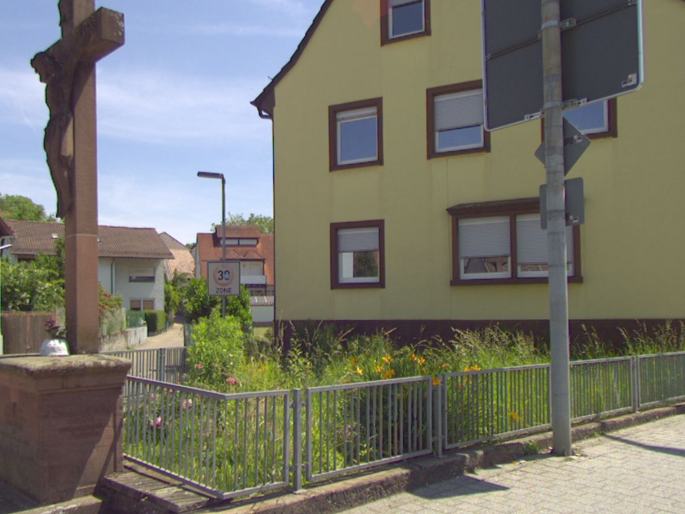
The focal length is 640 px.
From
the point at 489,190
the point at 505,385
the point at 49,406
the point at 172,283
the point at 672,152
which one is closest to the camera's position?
the point at 505,385

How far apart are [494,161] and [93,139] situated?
37.7 ft

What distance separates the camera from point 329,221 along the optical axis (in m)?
16.2

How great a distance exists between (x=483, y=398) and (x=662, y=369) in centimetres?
353

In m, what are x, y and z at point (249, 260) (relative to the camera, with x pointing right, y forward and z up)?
(-11.15, 76.01, -0.39)

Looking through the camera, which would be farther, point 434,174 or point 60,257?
point 60,257

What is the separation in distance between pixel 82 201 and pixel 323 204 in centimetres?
1182

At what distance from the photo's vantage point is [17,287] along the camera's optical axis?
24739mm

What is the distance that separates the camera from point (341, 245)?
53.2ft

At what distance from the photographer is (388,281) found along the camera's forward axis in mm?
15593

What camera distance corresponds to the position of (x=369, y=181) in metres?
15.9

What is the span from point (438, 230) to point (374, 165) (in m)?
2.17

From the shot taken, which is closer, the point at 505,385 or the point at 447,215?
the point at 505,385

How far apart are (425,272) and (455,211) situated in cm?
150

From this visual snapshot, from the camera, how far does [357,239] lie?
52.9 feet

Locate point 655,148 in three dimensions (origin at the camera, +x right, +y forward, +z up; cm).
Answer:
(603, 1391, 201)

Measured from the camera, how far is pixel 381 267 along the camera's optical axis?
52.0 ft

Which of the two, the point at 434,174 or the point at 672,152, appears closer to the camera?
the point at 672,152

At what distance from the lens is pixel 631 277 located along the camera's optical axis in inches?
547

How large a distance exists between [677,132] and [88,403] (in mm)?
13103

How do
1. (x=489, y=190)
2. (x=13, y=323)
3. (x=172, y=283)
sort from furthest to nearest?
1. (x=172, y=283)
2. (x=13, y=323)
3. (x=489, y=190)

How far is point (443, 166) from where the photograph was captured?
15331 mm

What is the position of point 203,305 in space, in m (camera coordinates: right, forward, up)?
(-5.12, 23.11, -1.70)
